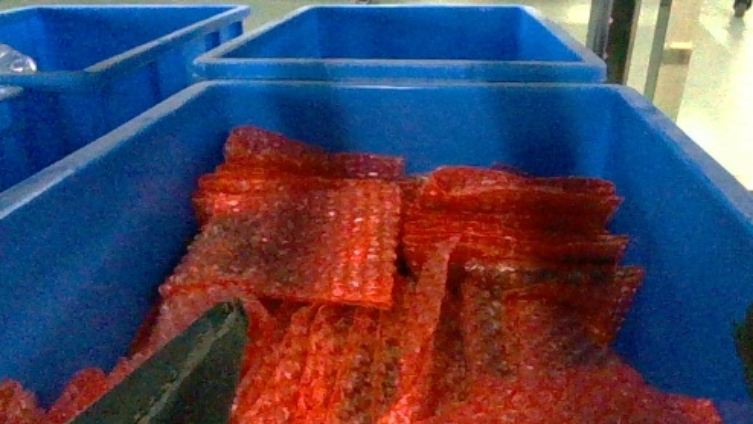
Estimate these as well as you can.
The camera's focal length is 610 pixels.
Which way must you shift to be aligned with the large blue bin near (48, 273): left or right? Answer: For the large blue bin near (48, 273), it's left.
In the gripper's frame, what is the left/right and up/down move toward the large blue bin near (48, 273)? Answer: You'd move 19.3 centimetres to the left and 11.3 centimetres down.
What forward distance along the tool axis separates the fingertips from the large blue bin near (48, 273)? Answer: The large blue bin near (48, 273): 14.6 centimetres.
